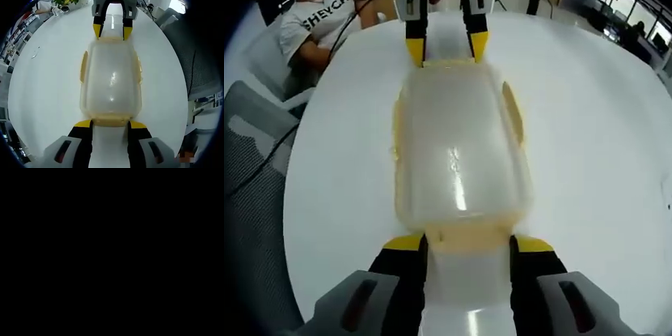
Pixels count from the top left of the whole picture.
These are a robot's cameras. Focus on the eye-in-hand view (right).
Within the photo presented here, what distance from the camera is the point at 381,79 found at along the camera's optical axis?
0.193m

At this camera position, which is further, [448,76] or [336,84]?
[336,84]

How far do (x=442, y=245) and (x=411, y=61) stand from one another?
8.88 inches

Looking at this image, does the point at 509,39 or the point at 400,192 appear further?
the point at 509,39

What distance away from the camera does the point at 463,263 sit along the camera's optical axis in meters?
0.119

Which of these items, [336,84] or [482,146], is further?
[336,84]

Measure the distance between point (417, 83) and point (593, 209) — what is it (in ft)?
0.749

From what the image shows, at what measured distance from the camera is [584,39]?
0.224 metres

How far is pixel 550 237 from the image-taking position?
0.118m

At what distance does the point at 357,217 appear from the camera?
138 mm

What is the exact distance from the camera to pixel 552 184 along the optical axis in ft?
0.434

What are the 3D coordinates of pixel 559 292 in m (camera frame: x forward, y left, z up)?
(0.042, -0.041, -0.049)

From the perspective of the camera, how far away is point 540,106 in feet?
0.524

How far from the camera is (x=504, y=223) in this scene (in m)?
0.121

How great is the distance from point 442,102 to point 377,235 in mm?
135

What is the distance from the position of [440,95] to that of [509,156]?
0.092 meters

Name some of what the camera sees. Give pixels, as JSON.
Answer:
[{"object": "seated person", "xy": [319, 15]}]

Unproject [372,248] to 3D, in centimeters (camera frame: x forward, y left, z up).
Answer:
(12.8, 6.7, -7.0)
